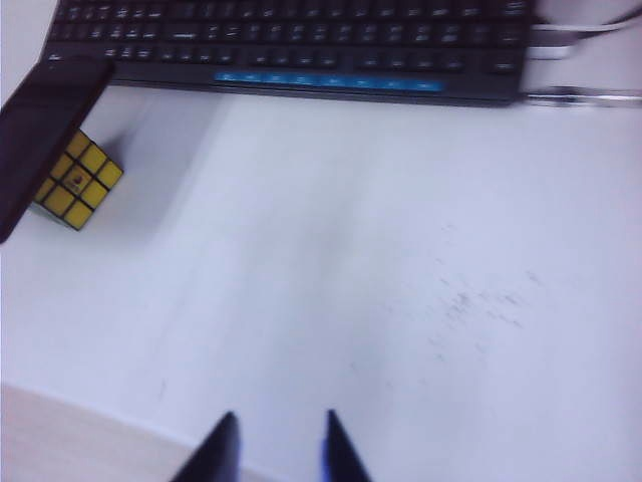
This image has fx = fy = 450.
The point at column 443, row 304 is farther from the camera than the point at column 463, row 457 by 4 cm.
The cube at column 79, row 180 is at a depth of 33 cm.
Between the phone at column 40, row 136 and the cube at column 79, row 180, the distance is 4 cm.
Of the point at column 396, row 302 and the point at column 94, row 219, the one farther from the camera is the point at column 94, row 219.
